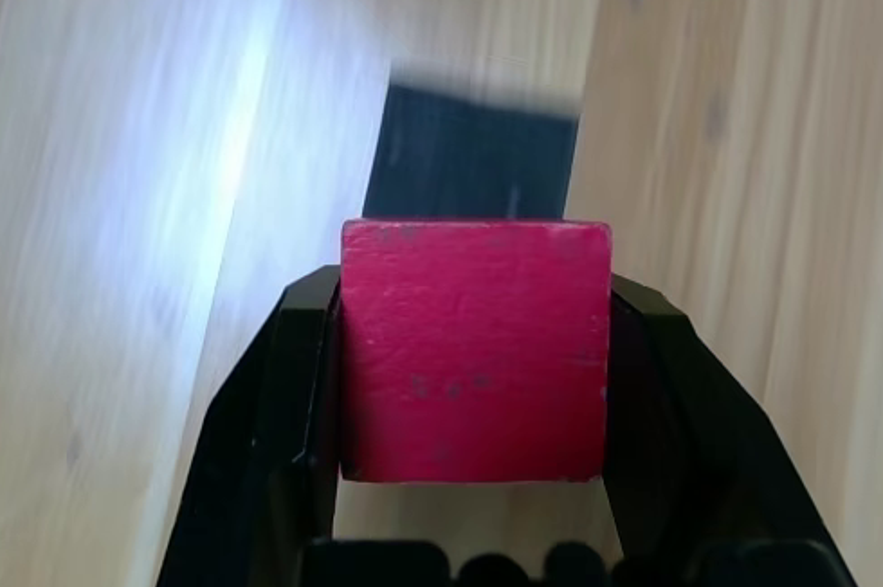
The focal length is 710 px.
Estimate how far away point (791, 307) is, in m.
0.170
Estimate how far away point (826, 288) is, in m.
0.170
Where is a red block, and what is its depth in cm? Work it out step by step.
Position in the image: (476, 348)
Opposite edges: (475, 222), (475, 481)
Size in pixels = 481 - 222 = 259 px
Real size: about 3.9 cm
Depth = focal length * real size / size in pixels = 710 * 3.9 / 259 = 10.7 cm
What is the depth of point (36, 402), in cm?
16.7
